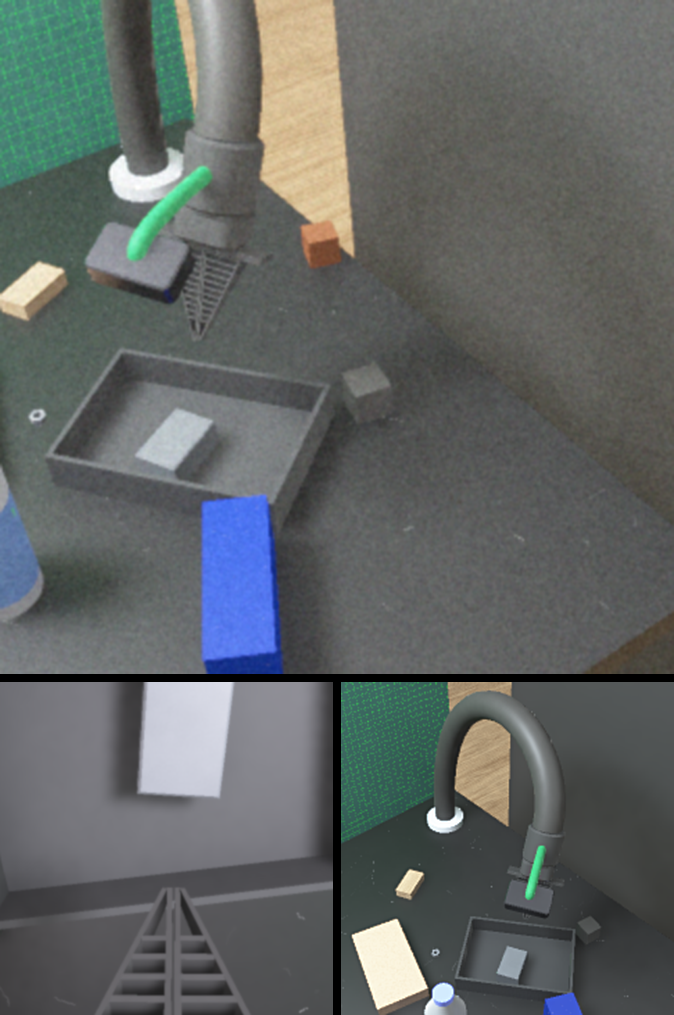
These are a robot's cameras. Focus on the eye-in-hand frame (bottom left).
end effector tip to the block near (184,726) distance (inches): 3.6
